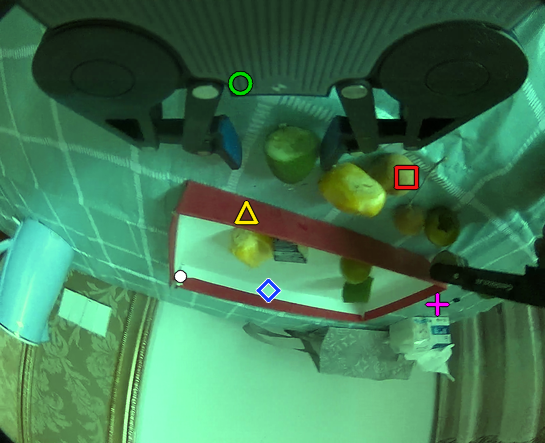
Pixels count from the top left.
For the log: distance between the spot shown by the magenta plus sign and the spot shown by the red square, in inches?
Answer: 15.6
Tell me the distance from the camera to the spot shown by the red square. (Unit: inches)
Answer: 5.9
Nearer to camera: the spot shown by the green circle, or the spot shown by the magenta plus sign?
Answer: spot shown by the green circle
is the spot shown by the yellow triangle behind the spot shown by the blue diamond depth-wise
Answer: No.
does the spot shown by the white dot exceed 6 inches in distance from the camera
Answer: Yes.
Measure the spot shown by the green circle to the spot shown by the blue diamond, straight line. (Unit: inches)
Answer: 13.6
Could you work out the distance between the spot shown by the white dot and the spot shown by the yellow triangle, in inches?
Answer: 7.7
